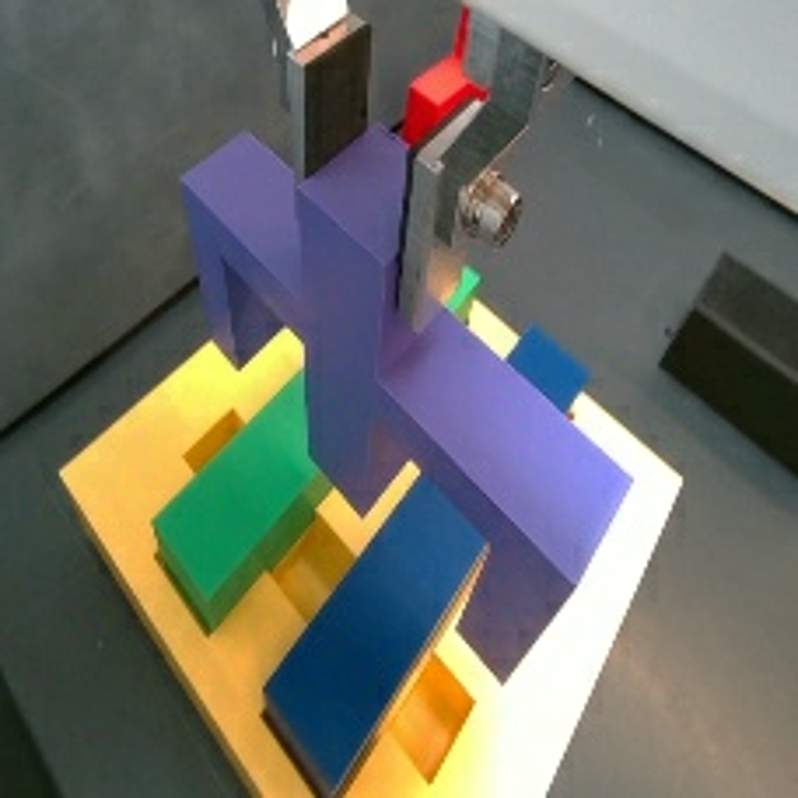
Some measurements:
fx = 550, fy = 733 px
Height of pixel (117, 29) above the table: 11.0 cm.
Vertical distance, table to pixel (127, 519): 5.3 cm.
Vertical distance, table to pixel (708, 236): 0.0 cm.
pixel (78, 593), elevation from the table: 0.0 cm.
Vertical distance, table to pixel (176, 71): 8.7 cm.
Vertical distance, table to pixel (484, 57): 24.2 cm.
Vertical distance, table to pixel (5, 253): 5.8 cm.
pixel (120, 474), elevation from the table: 5.4 cm.
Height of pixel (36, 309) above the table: 3.5 cm.
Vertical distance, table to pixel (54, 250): 5.0 cm.
